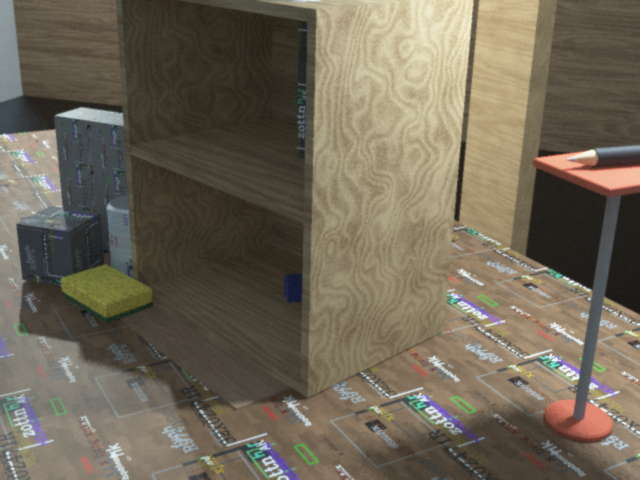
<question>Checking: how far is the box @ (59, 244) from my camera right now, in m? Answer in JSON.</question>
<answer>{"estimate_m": 1.149}</answer>
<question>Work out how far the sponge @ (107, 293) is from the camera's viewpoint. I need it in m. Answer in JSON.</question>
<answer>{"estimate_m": 1.095}</answer>
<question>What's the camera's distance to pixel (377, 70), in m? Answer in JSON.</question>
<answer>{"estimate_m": 0.855}</answer>
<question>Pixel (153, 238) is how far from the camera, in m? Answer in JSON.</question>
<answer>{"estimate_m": 1.138}</answer>
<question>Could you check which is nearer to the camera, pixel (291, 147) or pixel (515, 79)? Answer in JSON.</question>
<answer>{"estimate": "pixel (291, 147)"}</answer>
